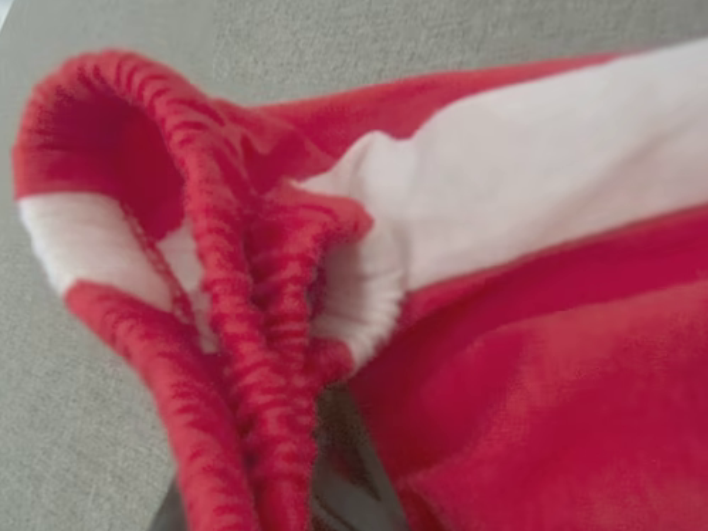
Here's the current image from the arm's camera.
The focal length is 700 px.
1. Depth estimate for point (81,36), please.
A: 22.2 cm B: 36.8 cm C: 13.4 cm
B
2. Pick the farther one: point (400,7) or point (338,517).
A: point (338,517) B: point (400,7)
B
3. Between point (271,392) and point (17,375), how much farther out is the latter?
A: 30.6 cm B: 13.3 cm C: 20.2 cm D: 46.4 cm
C
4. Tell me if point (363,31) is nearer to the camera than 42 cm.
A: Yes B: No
A
